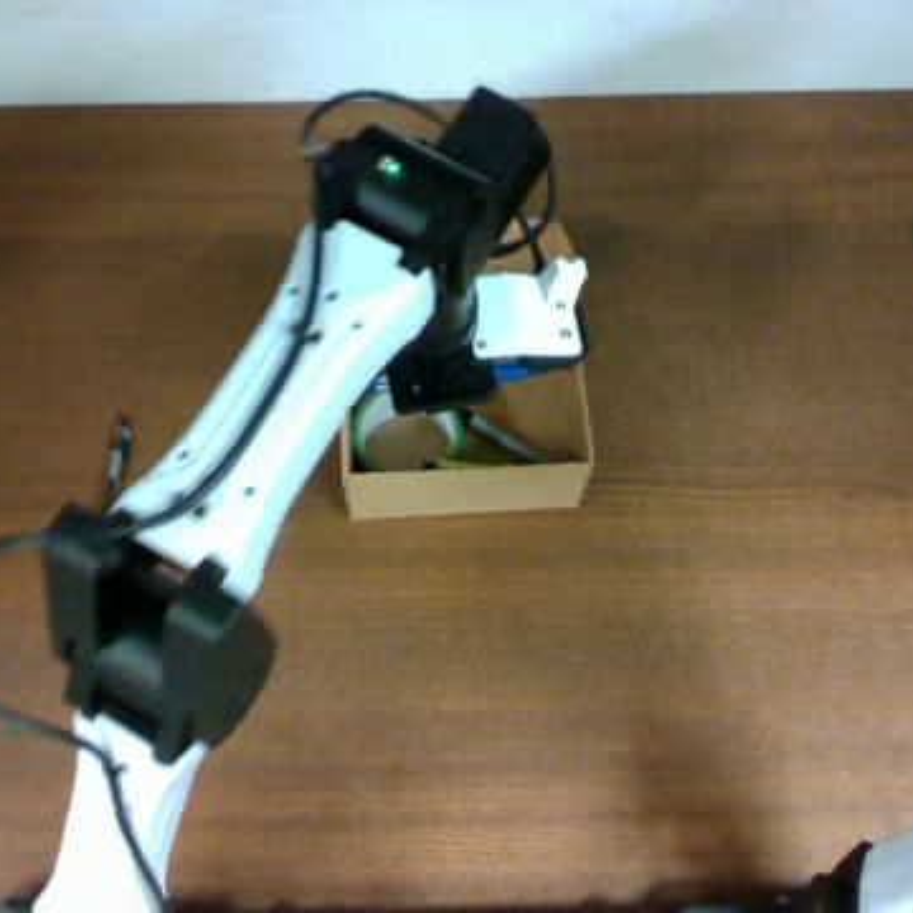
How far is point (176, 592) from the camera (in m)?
0.556
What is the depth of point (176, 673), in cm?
50.7
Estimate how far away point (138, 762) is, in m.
0.567
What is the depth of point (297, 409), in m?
0.513
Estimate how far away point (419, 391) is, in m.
0.712
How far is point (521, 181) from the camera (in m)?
0.645
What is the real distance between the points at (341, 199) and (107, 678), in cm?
25.1
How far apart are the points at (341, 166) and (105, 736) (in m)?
0.301
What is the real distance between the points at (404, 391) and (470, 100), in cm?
17.9
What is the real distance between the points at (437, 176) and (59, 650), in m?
0.287
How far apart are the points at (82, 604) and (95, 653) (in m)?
0.034
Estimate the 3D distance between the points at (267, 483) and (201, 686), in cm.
9.2
